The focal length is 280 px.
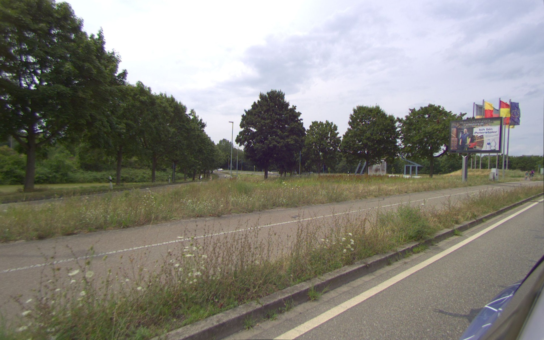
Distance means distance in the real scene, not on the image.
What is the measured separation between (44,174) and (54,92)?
42.9 m

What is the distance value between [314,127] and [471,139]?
1460 inches

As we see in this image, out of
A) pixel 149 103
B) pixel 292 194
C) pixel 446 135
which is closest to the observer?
pixel 292 194

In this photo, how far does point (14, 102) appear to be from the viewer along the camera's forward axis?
1683cm

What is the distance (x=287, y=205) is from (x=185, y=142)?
3851 centimetres

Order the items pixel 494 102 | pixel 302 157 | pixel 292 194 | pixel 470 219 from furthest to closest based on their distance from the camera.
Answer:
pixel 494 102 → pixel 302 157 → pixel 292 194 → pixel 470 219

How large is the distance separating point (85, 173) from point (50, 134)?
44.0 metres

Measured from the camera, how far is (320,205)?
30.7ft

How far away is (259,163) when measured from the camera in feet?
154

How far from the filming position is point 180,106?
4082 cm

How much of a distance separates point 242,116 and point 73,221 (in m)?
42.7

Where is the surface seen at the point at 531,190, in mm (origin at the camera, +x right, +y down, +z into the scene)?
(13668, 1191, 14609)

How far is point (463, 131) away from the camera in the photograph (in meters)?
24.6

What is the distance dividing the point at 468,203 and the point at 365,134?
4316 cm

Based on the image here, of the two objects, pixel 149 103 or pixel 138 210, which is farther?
pixel 149 103

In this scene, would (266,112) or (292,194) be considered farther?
(266,112)

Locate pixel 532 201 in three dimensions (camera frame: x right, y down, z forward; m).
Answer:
(12.47, 1.58, 13.28)

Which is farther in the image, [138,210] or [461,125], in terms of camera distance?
[461,125]

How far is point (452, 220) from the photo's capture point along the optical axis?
274 inches

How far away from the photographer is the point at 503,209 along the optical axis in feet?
33.0

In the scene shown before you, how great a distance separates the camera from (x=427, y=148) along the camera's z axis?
49096 mm

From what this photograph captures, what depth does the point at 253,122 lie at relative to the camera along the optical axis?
44743 mm

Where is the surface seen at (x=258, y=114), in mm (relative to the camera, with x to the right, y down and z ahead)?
(-1657, -8141, 45704)
